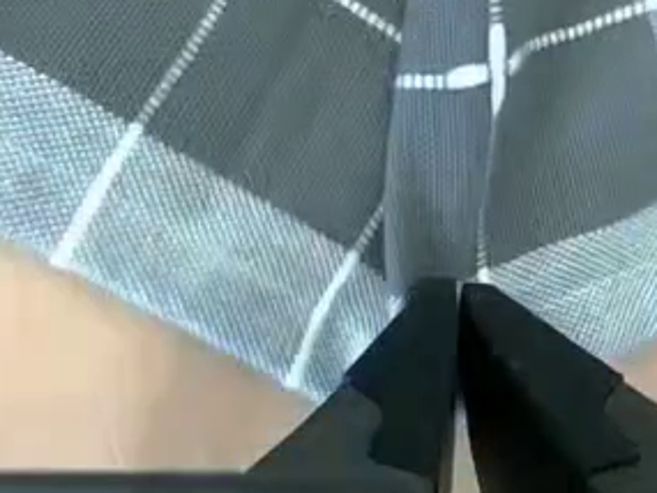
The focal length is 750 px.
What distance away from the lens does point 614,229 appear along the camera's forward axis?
4.68 inches

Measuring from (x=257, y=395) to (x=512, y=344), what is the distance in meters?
0.044

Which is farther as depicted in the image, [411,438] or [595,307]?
[595,307]

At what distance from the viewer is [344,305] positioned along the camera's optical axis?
0.370 feet

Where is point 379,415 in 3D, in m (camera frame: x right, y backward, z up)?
(0.005, -0.068, -0.015)

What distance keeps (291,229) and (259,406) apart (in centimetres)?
2.7

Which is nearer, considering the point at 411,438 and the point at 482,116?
the point at 411,438

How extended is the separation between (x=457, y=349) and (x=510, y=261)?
0.034 m

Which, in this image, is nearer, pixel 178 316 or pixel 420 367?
pixel 420 367

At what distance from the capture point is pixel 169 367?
10.9 centimetres

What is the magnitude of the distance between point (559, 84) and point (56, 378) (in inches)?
3.41

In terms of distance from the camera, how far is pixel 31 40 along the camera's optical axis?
10.2cm

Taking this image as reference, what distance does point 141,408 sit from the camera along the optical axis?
10.9 cm

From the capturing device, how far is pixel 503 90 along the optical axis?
0.114 metres

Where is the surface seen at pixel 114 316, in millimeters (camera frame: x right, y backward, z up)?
(-29, -107, -10)

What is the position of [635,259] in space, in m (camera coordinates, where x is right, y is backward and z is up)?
(0.051, -0.120, -0.002)

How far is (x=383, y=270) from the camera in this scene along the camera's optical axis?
11.4 centimetres

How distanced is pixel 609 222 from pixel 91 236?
3.13 inches

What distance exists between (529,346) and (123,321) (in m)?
0.056

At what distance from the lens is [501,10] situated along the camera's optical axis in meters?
0.112

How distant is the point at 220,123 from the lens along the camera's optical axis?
4.25 inches
